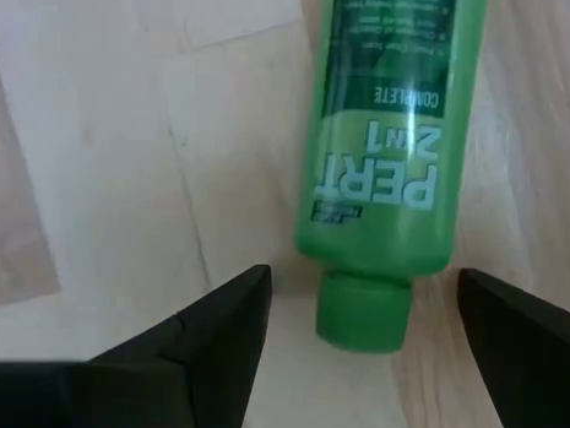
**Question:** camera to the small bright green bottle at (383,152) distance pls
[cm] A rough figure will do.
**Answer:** 8 centimeters

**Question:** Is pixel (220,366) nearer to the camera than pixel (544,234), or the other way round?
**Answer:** pixel (220,366)

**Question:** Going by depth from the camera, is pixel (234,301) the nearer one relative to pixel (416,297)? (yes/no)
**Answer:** yes

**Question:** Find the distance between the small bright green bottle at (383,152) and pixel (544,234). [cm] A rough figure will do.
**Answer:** 6 centimeters

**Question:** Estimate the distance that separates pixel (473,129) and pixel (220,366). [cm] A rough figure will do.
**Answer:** 9 centimeters

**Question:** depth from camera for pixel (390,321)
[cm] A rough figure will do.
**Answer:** 9 centimeters

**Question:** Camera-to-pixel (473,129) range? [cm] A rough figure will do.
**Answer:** 10 centimeters

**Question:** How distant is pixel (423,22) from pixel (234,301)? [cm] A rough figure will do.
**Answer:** 7 centimeters

